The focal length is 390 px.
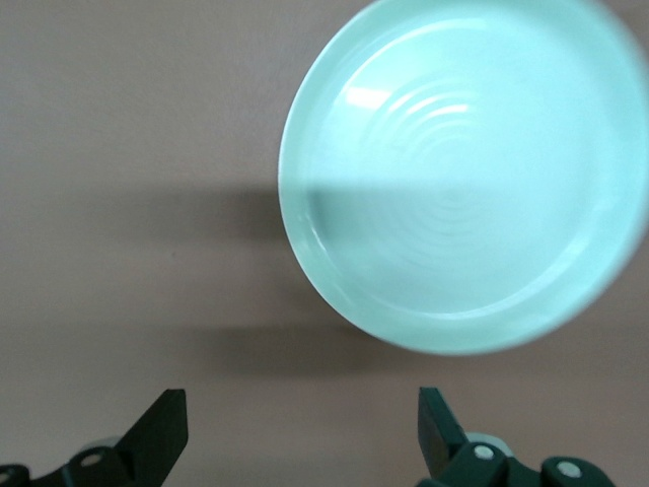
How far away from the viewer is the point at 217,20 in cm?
18.7

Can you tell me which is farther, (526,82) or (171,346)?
(171,346)

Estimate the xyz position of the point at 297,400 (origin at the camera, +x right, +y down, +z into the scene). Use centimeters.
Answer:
(-1.8, 9.1, 23.5)

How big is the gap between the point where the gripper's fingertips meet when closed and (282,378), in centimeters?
7.1

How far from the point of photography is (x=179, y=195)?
0.207 meters

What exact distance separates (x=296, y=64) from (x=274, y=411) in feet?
0.638

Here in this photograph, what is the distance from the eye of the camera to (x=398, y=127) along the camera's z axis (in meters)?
0.198

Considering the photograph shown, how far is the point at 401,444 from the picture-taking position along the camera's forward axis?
0.792 ft

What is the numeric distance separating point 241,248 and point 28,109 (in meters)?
0.126

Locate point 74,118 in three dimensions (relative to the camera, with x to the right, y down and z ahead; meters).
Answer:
(-0.128, -0.066, 0.197)

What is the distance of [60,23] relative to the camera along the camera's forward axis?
0.613 feet

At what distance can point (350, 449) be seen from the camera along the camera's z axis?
0.242 metres

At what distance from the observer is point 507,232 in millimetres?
209

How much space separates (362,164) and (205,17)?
0.103m

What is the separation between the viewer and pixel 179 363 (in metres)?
0.229

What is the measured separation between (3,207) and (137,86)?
3.89 inches

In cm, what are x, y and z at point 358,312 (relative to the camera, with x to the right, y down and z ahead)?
(1.7, 3.6, 21.7)

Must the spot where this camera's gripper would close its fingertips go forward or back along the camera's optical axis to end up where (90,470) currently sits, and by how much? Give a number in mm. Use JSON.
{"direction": "back", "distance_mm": 65}

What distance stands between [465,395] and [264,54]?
219 mm

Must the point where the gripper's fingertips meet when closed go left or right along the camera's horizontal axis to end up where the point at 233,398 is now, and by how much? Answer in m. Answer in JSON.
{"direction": "left", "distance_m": 0.046}

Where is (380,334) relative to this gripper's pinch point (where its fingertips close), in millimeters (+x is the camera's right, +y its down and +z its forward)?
(40, -14, 54)

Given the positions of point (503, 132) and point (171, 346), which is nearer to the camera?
point (503, 132)

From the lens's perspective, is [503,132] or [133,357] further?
[133,357]

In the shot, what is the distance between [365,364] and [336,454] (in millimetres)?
64

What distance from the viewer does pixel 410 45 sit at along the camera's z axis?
19.0 cm
